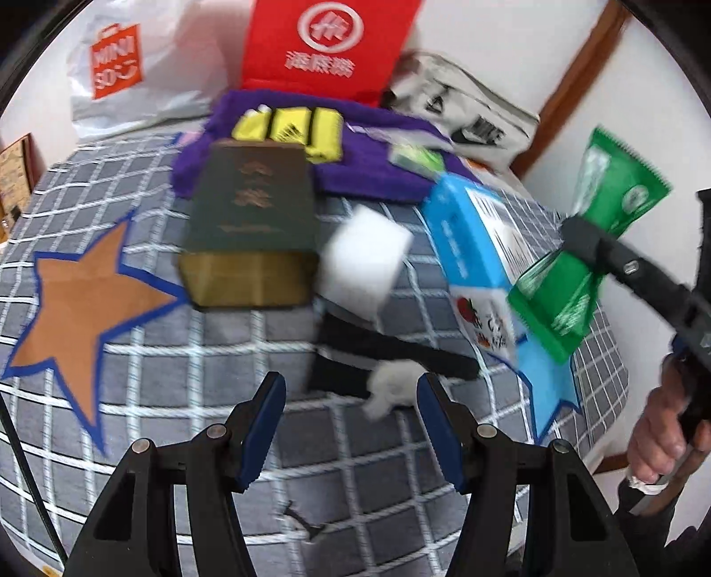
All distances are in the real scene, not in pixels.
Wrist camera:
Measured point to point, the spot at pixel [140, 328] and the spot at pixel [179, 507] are 5 inches apart.
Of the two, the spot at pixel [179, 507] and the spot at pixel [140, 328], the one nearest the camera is the spot at pixel [179, 507].
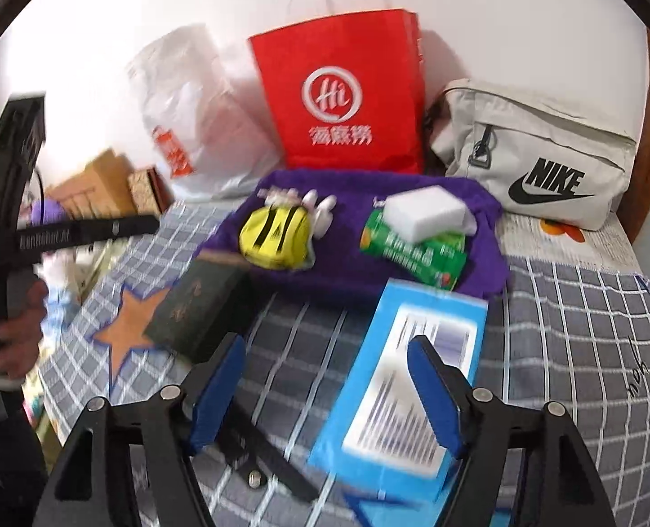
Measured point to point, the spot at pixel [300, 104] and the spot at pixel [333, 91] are 2 inches apart.
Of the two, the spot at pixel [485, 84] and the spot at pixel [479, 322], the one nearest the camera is the spot at pixel [479, 322].
